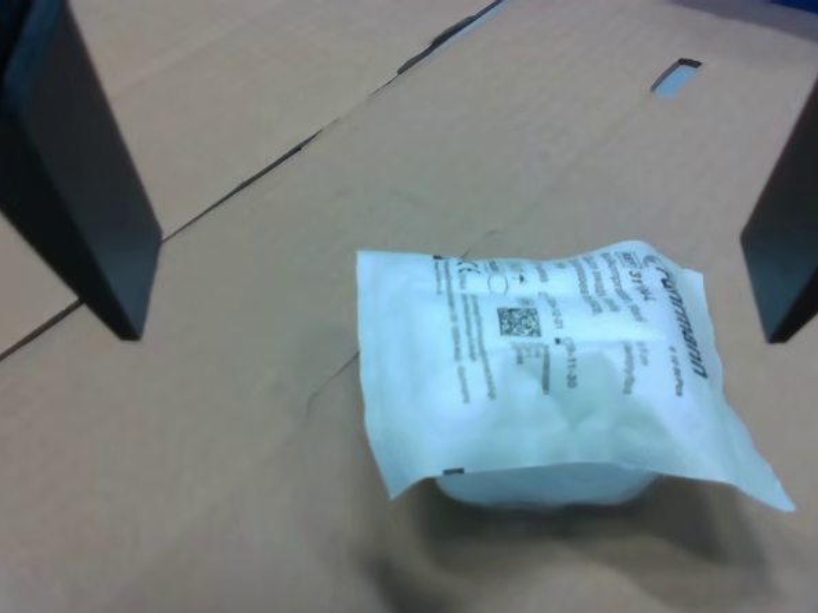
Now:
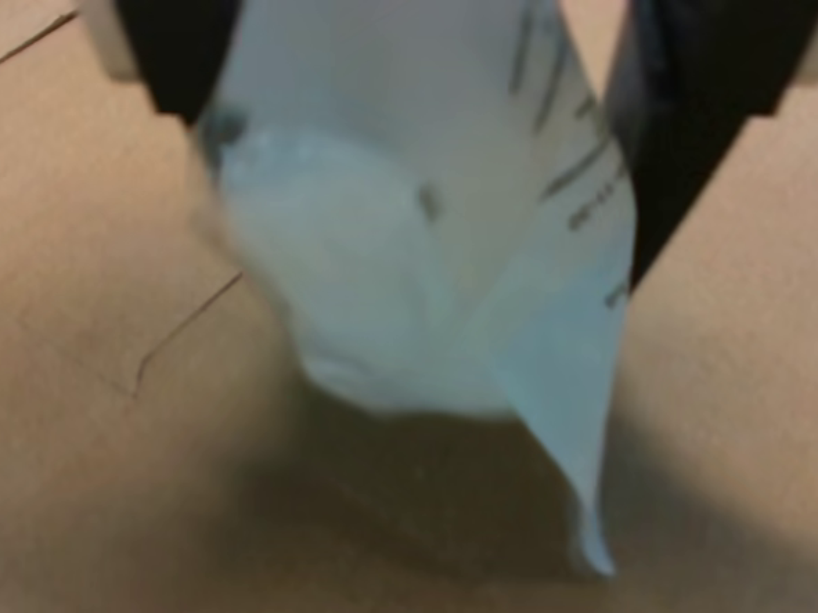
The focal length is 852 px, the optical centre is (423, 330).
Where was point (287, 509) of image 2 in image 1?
[419, 500]
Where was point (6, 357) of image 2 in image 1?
[245, 410]
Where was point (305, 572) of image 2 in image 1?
[432, 534]
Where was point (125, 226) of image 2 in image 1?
[308, 331]
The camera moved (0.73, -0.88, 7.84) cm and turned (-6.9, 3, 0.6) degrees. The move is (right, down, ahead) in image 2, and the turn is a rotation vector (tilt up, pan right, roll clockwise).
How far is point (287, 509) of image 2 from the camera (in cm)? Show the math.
Same point in image 1: (419, 500)
Lens distortion: small
Corrected for the turn = (419, 500) rotated by (6.9, -3, -0.6) degrees = (376, 396)
Disparity in y = 396 - 509 = -113 px
Pixels from centre = 396 - 330 = 66 px
Depth = (focal length * move down - pixels from centre * move ahead) / disparity = (852 * (-0.88) - 66 * 7.84) / (-113) = (-749.76 - 517.44) / (-113) = -1267.2 / (-113) = 11.2 cm
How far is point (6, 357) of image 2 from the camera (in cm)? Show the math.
Same point in image 1: (245, 410)
Lens distortion: small
Corrected for the turn = (245, 410) rotated by (6.9, -3, -0.6) degrees = (199, 310)
Disparity in x = 199 - 6 = 193 px
Pixels from centre = 199 - 423 = -224 px
Depth = (focal length * move right - pixels from centre * move ahead) / disparity = (852 * 0.73 - (-224) * 7.84) / 193 = (621.96 - (-1756.16)) / 193 = 2378.12 / 193 = 12.3 cm
